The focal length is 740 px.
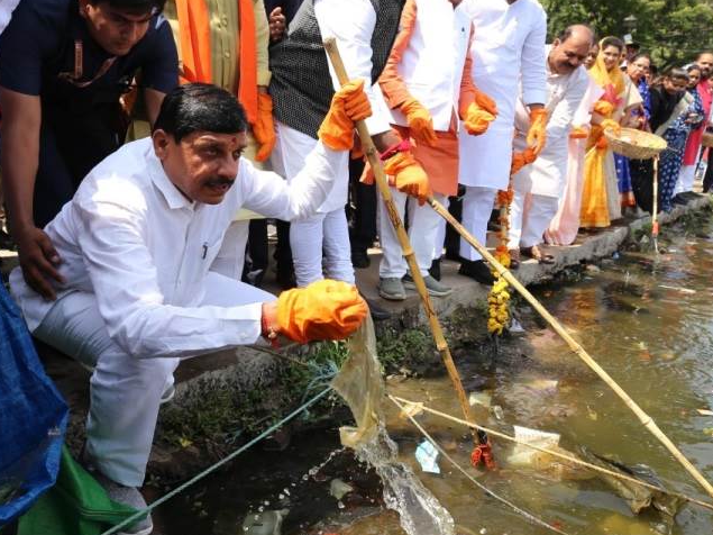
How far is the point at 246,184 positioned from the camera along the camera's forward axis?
279 centimetres

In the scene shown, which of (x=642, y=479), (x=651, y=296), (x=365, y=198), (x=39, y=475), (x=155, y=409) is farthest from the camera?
(x=651, y=296)

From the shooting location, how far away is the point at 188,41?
10.6 feet

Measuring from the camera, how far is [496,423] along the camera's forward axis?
366 cm

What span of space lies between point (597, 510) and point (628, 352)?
2.14m

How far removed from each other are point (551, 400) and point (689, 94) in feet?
23.1

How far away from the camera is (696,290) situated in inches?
266

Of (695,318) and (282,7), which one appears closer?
(282,7)

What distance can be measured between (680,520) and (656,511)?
0.09 m

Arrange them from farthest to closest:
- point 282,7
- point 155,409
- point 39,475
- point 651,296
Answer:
point 651,296 → point 282,7 → point 155,409 → point 39,475

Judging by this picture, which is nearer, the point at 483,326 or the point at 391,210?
the point at 391,210

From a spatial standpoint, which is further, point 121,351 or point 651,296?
point 651,296

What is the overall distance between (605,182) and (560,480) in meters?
5.19

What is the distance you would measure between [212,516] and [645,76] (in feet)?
25.9

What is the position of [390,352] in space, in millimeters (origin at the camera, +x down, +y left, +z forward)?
(466, -178, 4071)

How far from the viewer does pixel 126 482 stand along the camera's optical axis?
2.30 m

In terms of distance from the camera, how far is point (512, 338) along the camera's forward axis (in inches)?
194

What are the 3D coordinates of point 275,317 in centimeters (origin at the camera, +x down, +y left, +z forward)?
(14, 22, 201)

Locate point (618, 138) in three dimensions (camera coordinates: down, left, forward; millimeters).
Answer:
(-1211, -2444, 7142)

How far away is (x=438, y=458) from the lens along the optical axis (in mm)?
3236

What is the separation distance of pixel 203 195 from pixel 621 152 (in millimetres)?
6041

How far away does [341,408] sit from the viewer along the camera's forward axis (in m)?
3.57

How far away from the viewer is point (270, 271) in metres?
4.70
